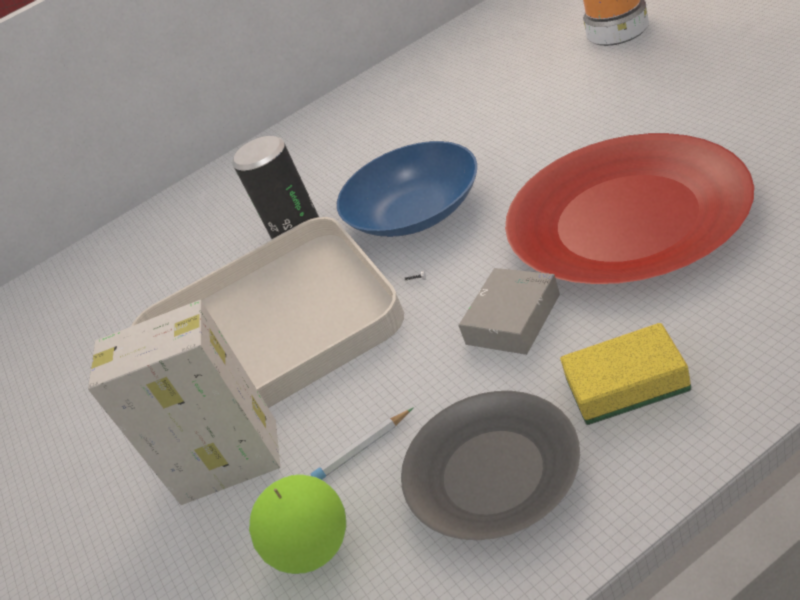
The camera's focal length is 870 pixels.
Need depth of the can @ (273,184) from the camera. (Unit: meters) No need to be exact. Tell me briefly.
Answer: About 1.01 meters.
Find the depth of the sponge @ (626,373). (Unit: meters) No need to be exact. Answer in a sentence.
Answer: That's 0.71 meters.
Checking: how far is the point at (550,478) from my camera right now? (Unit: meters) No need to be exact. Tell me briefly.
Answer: Depth: 0.68 meters.
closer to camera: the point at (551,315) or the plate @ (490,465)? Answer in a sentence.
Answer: The plate @ (490,465) is the nearer one.
